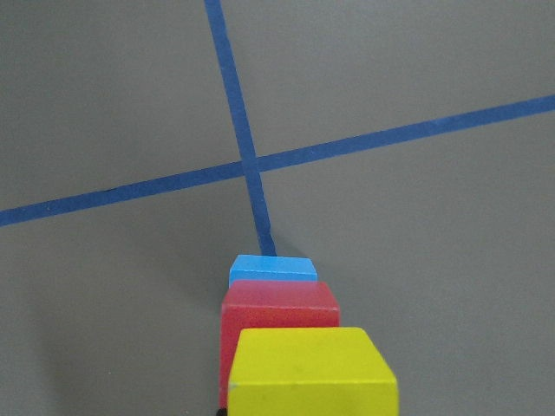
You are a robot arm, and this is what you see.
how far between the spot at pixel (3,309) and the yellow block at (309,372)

Approximately 243 mm.

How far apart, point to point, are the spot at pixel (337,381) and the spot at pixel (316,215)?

Approximately 150 mm.

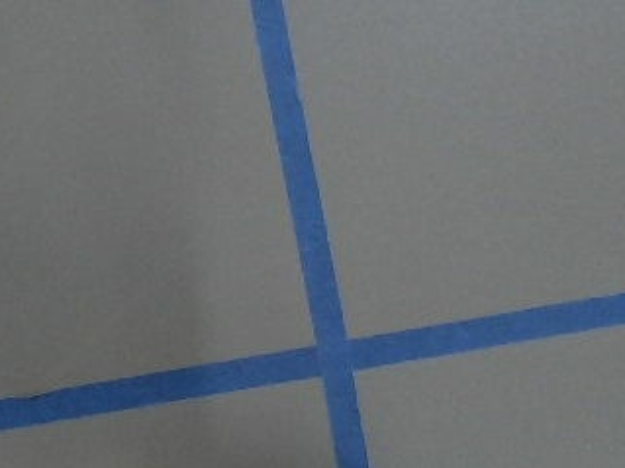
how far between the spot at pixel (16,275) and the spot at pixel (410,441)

Approximately 136 mm.

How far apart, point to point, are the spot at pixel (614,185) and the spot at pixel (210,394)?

Approximately 145 mm.

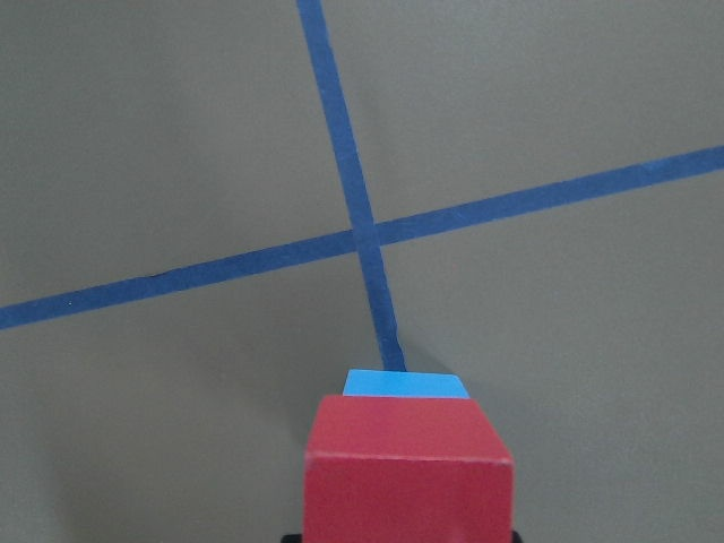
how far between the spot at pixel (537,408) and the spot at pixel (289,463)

Approximately 114 mm.

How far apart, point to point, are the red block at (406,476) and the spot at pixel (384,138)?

Approximately 148 mm.

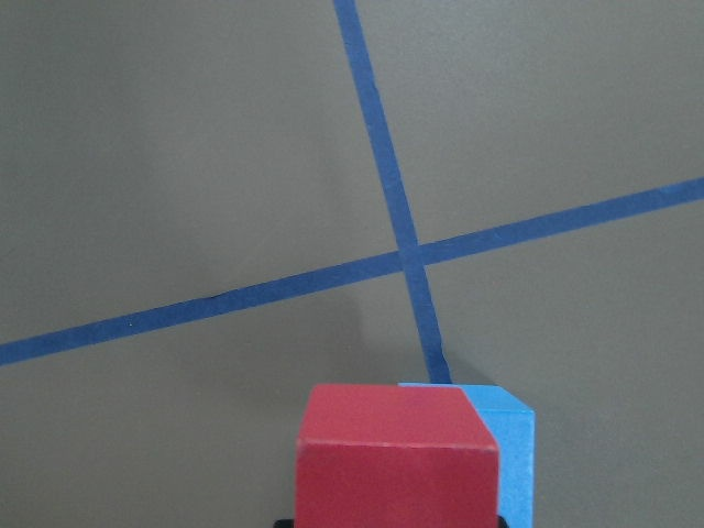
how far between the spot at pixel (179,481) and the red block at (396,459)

Approximately 157 mm.

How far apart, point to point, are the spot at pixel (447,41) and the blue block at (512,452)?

Approximately 187 mm.

